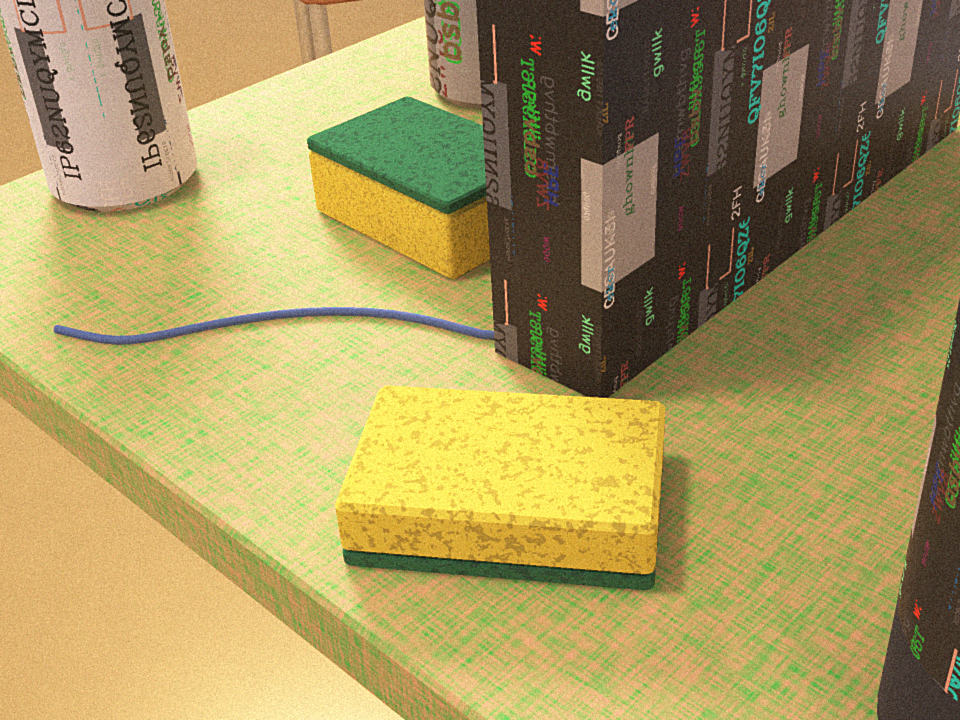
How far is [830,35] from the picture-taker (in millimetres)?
481

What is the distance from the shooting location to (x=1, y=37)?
10.246 ft

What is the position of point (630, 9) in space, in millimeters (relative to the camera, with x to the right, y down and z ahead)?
(46, -108, 376)

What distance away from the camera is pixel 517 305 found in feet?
1.506

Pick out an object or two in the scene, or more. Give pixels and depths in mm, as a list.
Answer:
- sponge (506, 487): 378 mm

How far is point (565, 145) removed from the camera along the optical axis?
403 mm

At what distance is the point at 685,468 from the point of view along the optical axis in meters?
0.421

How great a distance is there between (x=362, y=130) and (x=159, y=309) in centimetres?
12.6

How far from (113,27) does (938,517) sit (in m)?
0.420

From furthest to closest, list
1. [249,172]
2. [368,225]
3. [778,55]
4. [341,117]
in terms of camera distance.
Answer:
[341,117], [249,172], [368,225], [778,55]

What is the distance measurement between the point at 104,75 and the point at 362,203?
130 mm

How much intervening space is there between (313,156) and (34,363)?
157 mm

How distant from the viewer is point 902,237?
1.769 ft

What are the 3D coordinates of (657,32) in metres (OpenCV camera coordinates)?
(0.057, -0.105, 0.392)

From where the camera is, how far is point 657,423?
400 millimetres

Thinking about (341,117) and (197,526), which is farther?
(341,117)

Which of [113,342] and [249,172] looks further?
[249,172]

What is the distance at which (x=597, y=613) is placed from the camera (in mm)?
370
